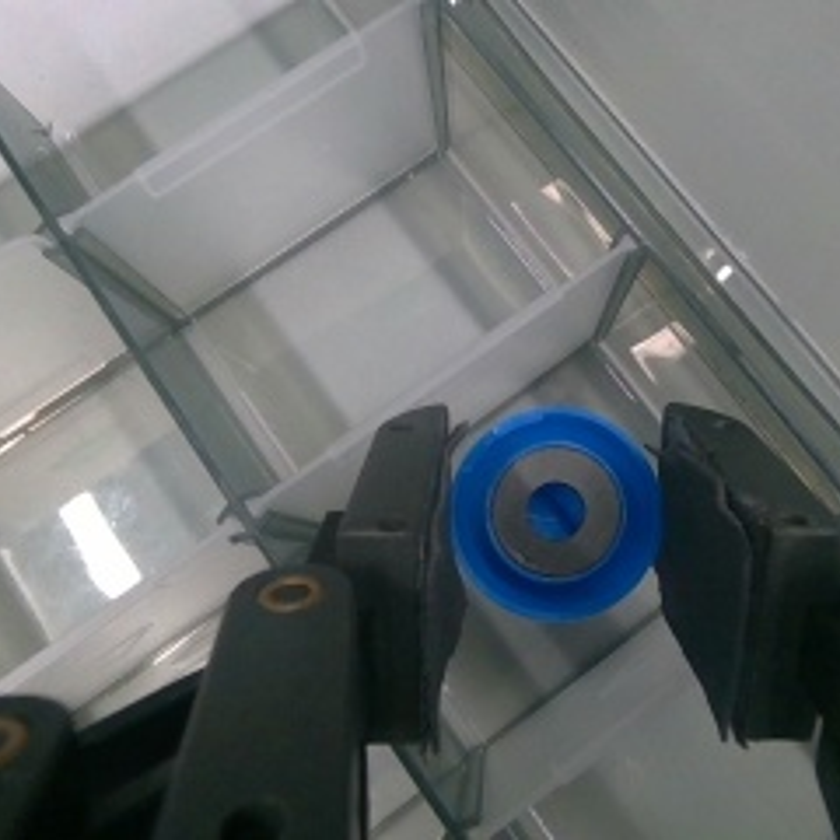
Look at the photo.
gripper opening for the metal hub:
0.014 m
